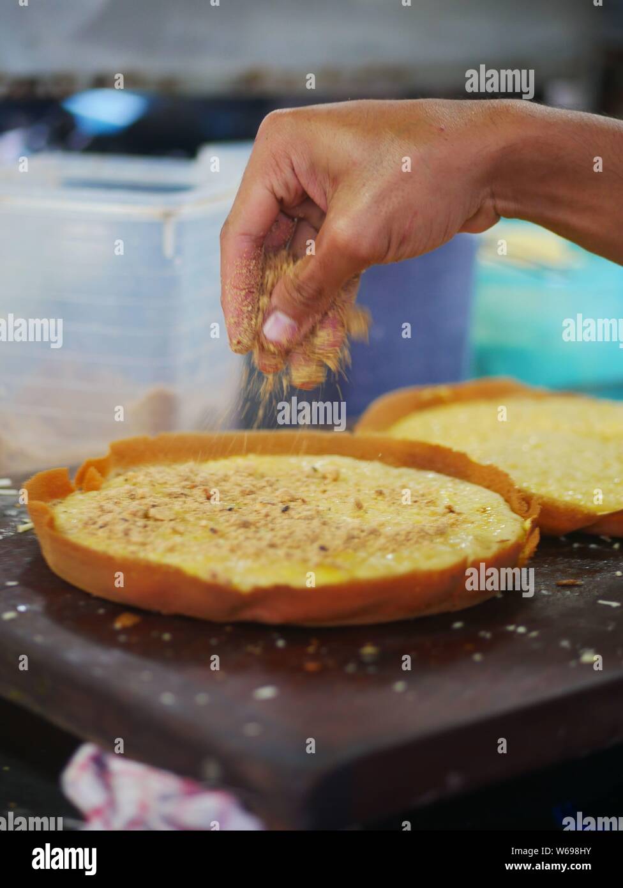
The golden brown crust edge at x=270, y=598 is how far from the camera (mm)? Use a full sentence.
The distance between the lens and the golden brown crust edge at x=270, y=598 is 650 millimeters.
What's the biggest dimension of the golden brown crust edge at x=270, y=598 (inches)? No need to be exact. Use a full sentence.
Lengthwise, the golden brown crust edge at x=270, y=598 comes in at around 9 inches.
